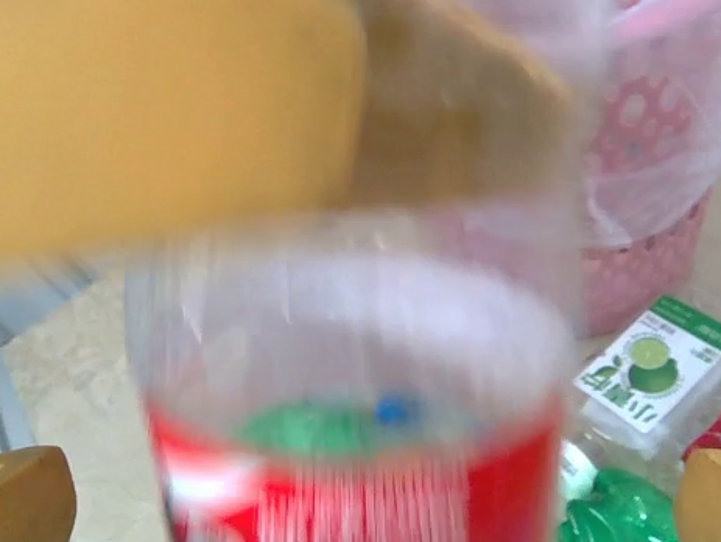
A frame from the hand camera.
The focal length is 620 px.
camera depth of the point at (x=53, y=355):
61.1 centimetres.
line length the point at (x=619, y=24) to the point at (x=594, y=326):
23.6 centimetres.
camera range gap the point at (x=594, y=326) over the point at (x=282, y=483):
34.6 centimetres.
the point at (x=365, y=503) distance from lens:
7.8 centimetres.
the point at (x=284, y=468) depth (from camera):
7.8 centimetres.
